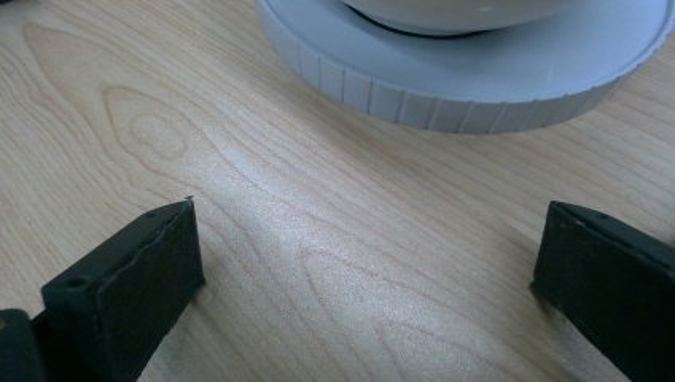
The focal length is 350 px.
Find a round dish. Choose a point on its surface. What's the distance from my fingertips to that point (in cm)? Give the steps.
Where the fingertips would meet: at (364, 210), depth ~ 11.2 cm
Round dish: at (478, 88), depth ~ 10.8 cm
Ahead = object depth - fingertip depth = 10.8 - 11.2 = -0.4 cm
Right of the fingertips ~ 3.5 cm
Down from the fingertips ~ -3.9 cm
Straight-line distance = sqrt(ahead**2 + right**2 + down**2) = sqrt((-0.4)**2 + 3.5**2 + (-3.9)**2) = 5.3 cm
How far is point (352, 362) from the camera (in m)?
0.086
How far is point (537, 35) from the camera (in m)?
0.119
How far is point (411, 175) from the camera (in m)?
0.110
